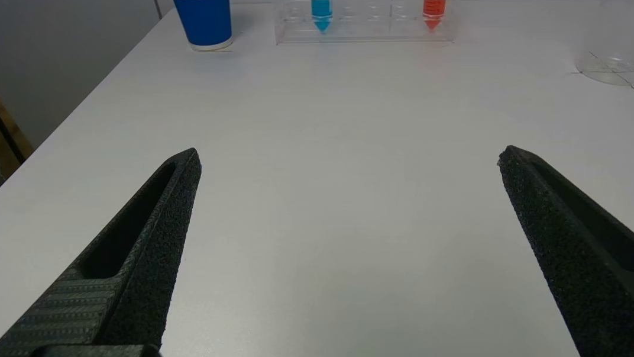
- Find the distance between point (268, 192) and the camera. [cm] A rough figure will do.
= 30
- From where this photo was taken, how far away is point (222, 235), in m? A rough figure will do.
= 0.27
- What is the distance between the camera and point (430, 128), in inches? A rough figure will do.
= 14
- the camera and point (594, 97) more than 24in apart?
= no
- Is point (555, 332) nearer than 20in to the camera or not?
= yes
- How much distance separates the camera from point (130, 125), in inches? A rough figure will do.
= 15
